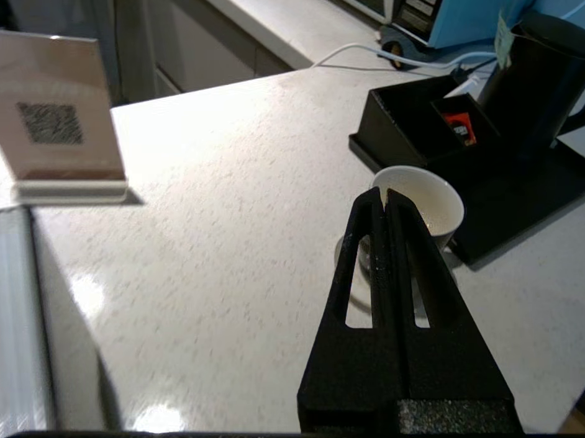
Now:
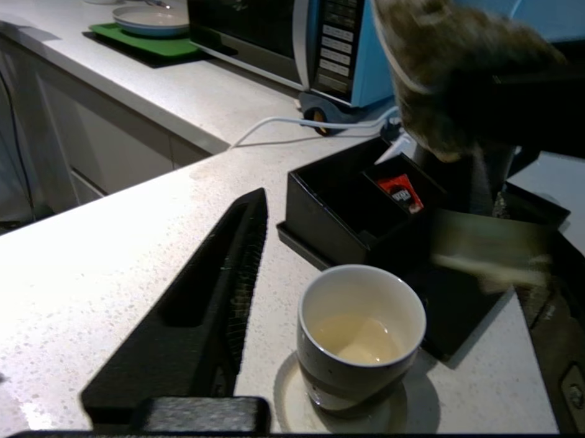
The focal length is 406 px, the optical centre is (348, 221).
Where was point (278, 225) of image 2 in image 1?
[350, 136]
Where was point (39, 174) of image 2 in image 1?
[125, 68]
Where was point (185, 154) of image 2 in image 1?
[268, 66]
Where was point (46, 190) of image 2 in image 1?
[127, 83]
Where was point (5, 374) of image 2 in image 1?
[144, 200]
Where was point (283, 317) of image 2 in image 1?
[345, 206]
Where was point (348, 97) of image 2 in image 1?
[426, 37]
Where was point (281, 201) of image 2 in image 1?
[354, 117]
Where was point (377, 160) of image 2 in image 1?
[446, 95]
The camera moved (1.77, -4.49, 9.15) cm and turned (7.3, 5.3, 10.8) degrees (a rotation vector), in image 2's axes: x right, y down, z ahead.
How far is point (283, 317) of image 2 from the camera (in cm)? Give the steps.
Match in image 1: (345, 206)
Lens distortion: small
With the camera's turn undone = (345, 206) rotated by (-7.3, -5.3, -10.8) degrees = (310, 262)
Parallax in y = 262 − 317 = -55 px
Pixels from centre = 262 − 221 = 41 px
Depth = (focal length × move down − pixels from centre × move ahead) / parallax = (406 × (-4.49) − 41 × 9.15) / (-55) = (-1822.94 − 375.15) / (-55) = -2198.09 / (-55) = 40.0 cm
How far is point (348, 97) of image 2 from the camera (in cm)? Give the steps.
Match in image 1: (426, 37)
Lens distortion: small
With the camera's turn undone = (426, 37) rotated by (-7.3, -5.3, -10.8) degrees = (356, 90)
Parallax in x = 356 − 348 = 8 px, too small to triangulate
Estimated depth ≈ 75.5 cm
